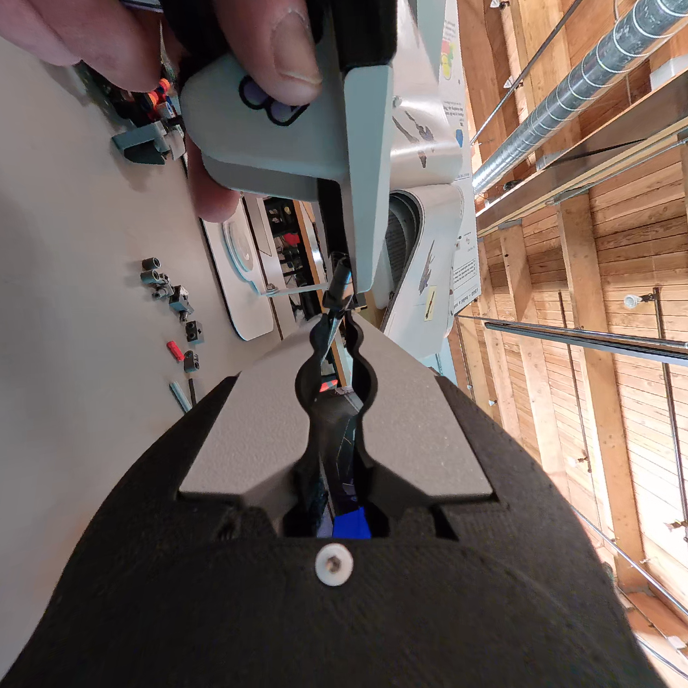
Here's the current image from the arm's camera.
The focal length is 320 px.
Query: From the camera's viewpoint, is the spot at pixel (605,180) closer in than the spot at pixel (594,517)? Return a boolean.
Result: True
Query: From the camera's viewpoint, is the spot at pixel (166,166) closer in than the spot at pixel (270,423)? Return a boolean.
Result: False
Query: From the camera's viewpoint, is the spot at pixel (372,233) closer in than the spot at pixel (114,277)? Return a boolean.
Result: True
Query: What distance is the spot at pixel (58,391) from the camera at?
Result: Roughly 5.1 inches
